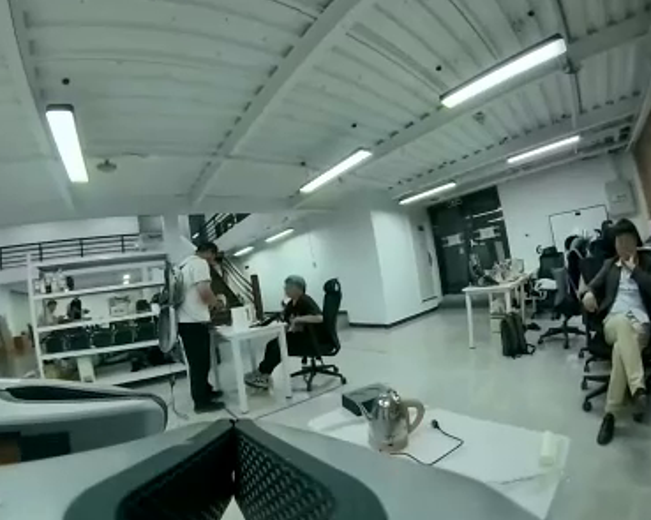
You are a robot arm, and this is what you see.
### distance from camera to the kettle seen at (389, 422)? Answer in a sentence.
Seen from the camera, the kettle seen at (389, 422) lies at a depth of 0.928m.

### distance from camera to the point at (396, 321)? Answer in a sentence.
Seen from the camera, the point at (396, 321) lies at a depth of 5.529m.

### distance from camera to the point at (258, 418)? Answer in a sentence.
Seen from the camera, the point at (258, 418) lies at a depth of 1.972m.

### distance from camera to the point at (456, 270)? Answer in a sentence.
Seen from the camera, the point at (456, 270) lies at a depth of 6.253m.

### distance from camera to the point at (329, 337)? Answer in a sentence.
Seen from the camera, the point at (329, 337) lies at a depth of 2.780m.

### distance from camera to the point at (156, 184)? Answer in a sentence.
Seen from the camera, the point at (156, 184) lies at a depth of 3.302m.

